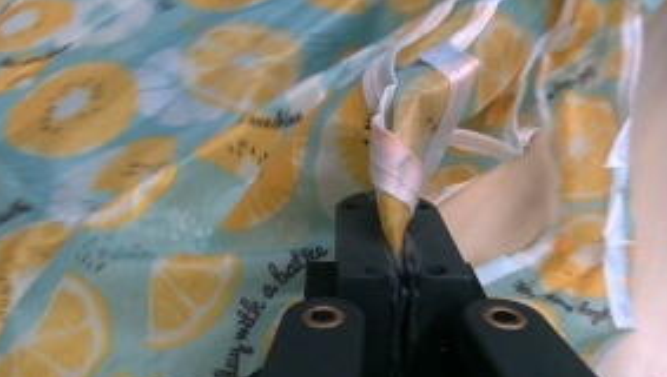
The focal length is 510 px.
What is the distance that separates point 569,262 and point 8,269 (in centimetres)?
21.3

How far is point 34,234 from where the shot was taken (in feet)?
0.656

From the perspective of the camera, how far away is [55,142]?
0.758 feet

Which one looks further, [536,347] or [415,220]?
[415,220]

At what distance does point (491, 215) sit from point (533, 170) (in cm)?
3.0

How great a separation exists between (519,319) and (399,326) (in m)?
0.021

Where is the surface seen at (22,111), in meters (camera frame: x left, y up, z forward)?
(0.148, 0.036, 0.245)

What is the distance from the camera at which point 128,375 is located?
169mm

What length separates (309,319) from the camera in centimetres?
7.2

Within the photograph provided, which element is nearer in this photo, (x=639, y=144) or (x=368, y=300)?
(x=368, y=300)

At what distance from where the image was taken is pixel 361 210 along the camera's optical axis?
0.357ft

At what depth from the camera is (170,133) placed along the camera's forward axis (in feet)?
0.762

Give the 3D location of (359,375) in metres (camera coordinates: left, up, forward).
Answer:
(-0.003, -0.022, 0.061)

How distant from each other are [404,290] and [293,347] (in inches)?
1.02

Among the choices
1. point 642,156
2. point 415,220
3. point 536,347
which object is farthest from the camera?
point 642,156

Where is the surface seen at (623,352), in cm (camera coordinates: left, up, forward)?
(-11.7, -6.6, 20.3)

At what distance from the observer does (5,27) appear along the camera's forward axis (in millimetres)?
291

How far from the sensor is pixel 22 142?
0.231 metres

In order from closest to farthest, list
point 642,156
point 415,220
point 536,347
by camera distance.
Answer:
1. point 536,347
2. point 415,220
3. point 642,156

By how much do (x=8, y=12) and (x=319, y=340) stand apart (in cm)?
32.3

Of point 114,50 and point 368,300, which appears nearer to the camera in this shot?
point 368,300

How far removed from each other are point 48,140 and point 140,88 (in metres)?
0.048

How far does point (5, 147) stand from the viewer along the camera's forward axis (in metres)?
0.230
